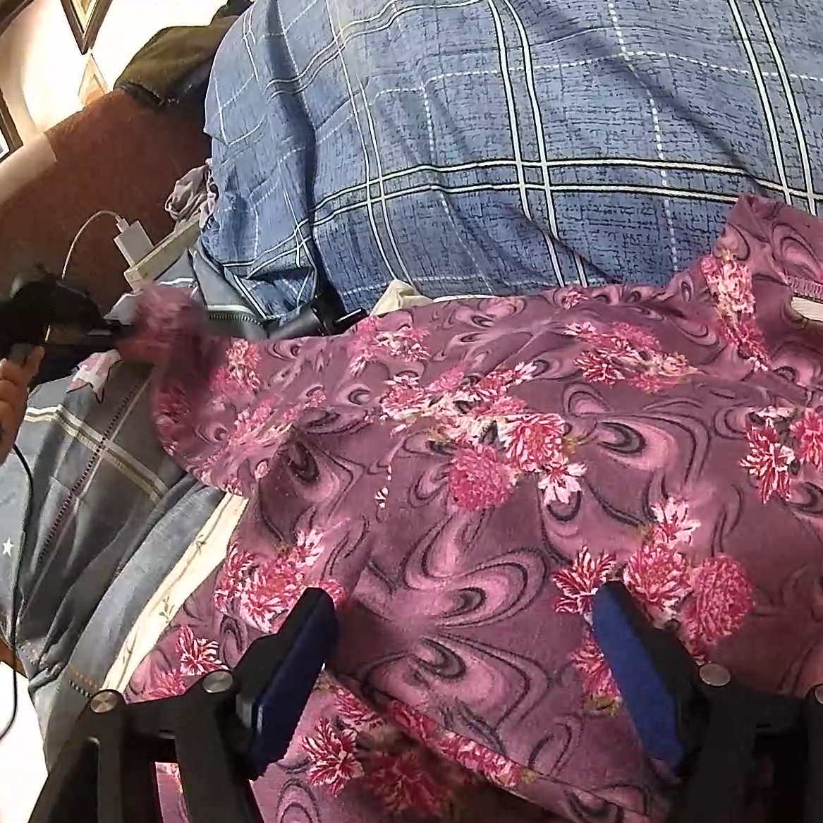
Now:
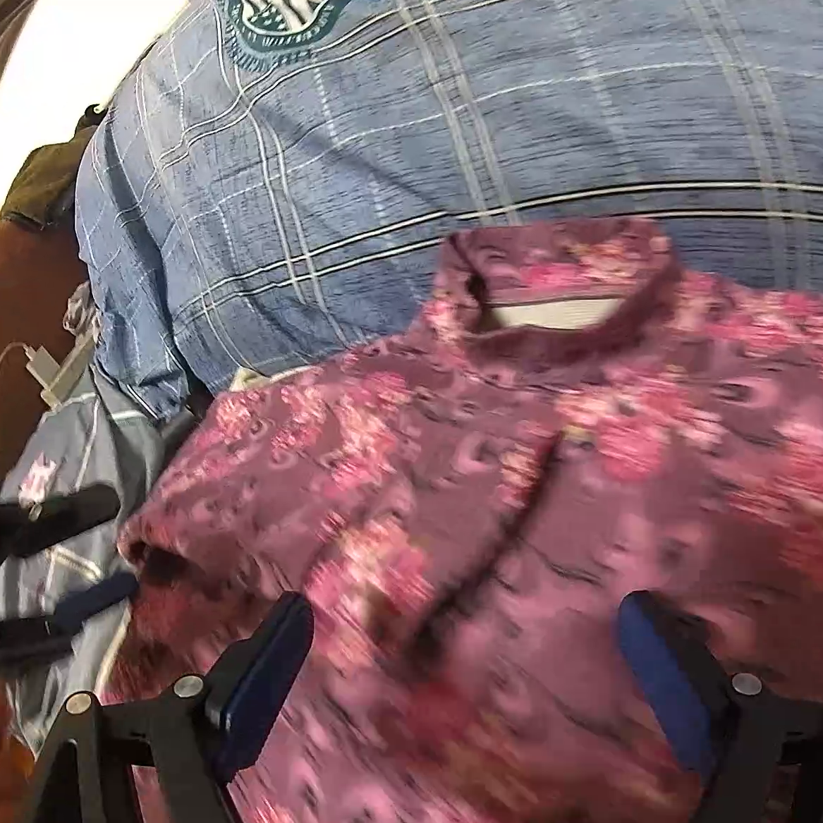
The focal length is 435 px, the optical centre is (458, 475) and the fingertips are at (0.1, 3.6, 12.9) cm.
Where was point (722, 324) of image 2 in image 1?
out of view
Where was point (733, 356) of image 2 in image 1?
out of view
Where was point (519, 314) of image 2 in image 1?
[816, 310]
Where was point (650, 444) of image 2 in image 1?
out of view
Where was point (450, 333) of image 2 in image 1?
[734, 303]
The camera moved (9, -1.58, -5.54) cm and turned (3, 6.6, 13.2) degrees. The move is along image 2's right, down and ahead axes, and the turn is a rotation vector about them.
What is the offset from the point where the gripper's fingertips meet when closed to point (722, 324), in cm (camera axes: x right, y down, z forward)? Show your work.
In image 1: out of view, so can't triangulate
Depth ~ 16.2 cm
Right of the camera ~ 12.0 cm
Down from the camera ~ -6.9 cm
Offset = (right, down, depth) - fingertips = (12.0, -6.9, 16.2) - (0.1, 3.6, 12.9) = (11.9, -10.5, 3.3) cm
Between the fingers? no
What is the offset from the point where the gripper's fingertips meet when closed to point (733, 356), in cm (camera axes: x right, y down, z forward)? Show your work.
In image 1: out of view, so can't triangulate
Depth ~ 14.8 cm
Right of the camera ~ 11.4 cm
Down from the camera ~ -4.9 cm
Offset = (right, down, depth) - fingertips = (11.4, -4.9, 14.8) - (0.1, 3.6, 12.9) = (11.3, -8.5, 1.9) cm
Between the fingers? no
